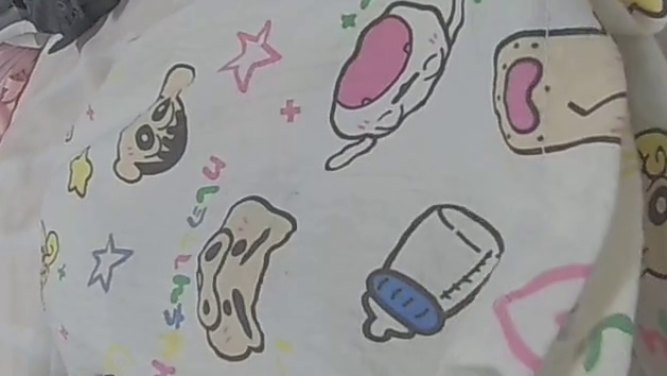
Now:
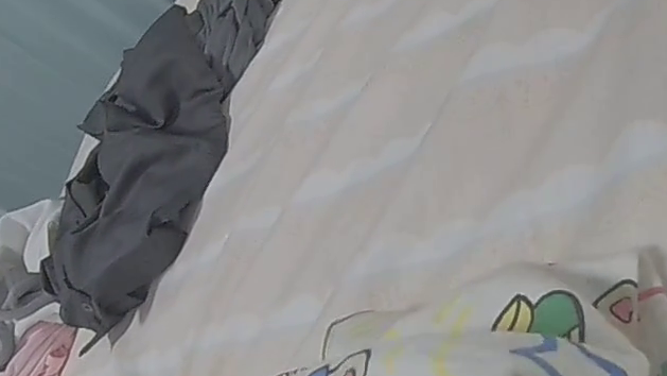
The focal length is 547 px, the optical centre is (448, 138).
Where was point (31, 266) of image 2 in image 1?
out of view
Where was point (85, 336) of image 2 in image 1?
[54, 42]
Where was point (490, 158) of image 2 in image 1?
out of view
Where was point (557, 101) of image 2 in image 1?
out of view
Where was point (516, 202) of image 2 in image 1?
out of view
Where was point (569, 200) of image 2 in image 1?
out of view
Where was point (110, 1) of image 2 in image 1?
out of view
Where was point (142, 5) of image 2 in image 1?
out of view
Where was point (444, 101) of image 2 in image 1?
out of view
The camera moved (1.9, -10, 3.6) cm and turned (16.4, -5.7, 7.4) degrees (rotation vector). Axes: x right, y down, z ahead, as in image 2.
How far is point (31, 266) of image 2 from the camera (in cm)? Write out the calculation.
Match in image 1: out of view, so can't triangulate
Estimated depth ≈ 52.2 cm
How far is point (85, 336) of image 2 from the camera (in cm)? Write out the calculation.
Match in image 1: (54, 42)
Lens distortion: too large to triangulate
Estimated depth ≈ 52.3 cm
